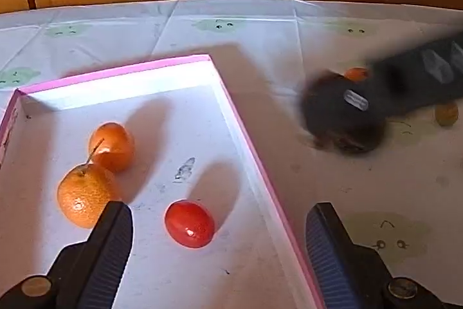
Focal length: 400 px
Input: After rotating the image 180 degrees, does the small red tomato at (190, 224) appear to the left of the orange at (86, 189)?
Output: yes
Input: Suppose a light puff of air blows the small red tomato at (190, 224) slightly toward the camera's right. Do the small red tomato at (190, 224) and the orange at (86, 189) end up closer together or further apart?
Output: further apart
